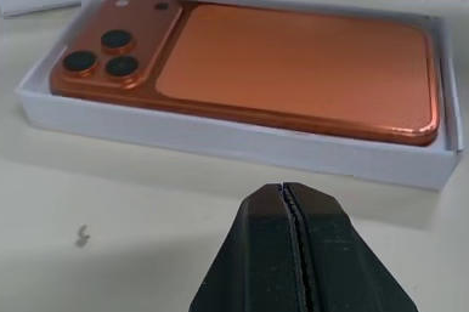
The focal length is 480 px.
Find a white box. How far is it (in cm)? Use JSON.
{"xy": [213, 134], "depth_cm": 19.0}
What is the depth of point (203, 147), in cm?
19.7
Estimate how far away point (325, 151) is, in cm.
18.3
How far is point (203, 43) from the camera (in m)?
0.215
